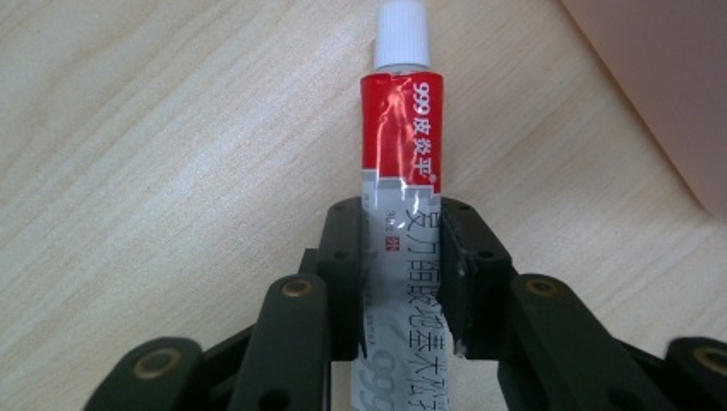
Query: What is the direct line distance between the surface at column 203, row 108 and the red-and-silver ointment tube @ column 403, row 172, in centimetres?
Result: 6.0cm
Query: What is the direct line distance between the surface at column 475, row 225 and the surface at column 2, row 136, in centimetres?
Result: 12.5cm
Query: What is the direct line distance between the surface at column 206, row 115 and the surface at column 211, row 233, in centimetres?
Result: 3.3cm
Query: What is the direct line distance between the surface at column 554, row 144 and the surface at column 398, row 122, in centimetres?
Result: 6.0cm
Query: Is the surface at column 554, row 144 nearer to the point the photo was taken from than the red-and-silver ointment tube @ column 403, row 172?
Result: Nope
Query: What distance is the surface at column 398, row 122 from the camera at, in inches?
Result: 3.3in
